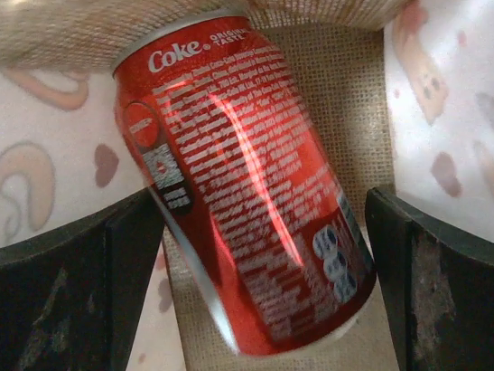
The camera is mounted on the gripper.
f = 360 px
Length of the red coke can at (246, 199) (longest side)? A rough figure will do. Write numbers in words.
One hundred four millimetres.
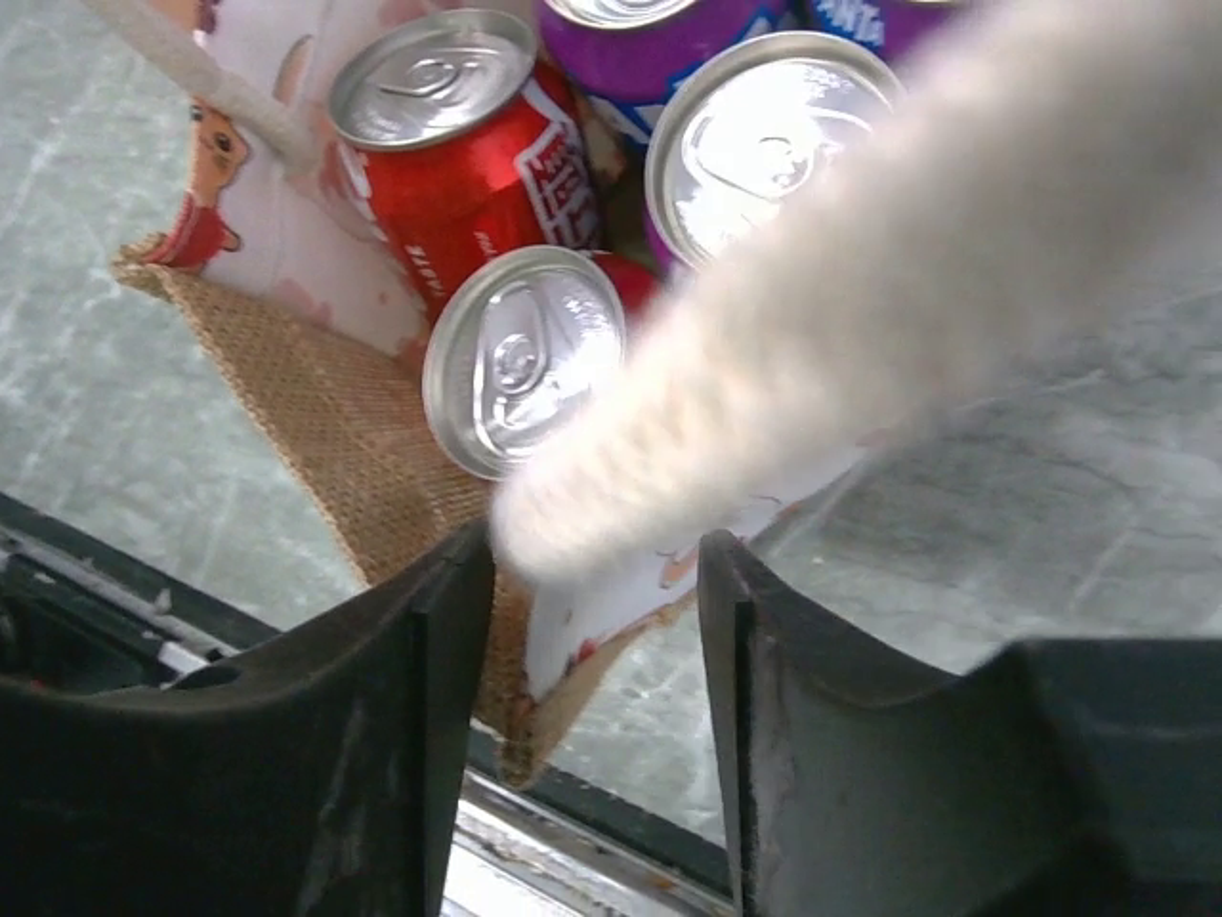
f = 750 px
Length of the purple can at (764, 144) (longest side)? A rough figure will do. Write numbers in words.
Fifty-one millimetres.
